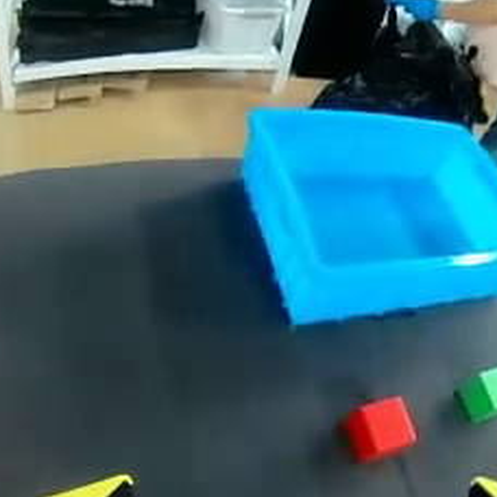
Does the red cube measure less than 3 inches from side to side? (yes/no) Yes.
